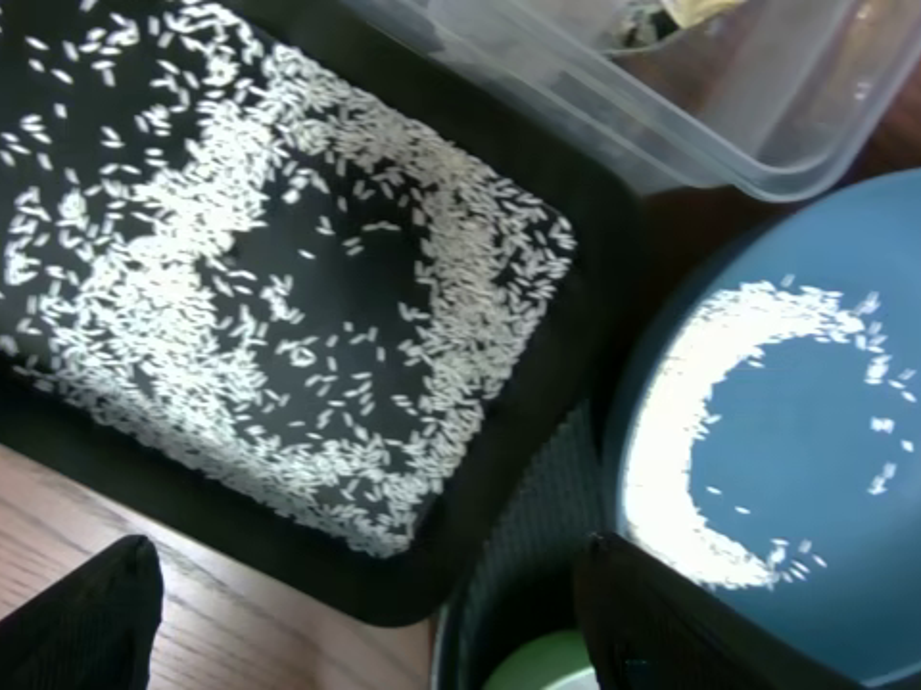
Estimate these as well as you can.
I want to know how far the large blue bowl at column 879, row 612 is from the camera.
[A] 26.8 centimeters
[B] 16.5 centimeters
A

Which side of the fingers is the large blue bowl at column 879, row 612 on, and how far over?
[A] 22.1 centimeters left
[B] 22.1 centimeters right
B

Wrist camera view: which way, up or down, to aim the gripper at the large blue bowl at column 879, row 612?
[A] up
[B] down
B

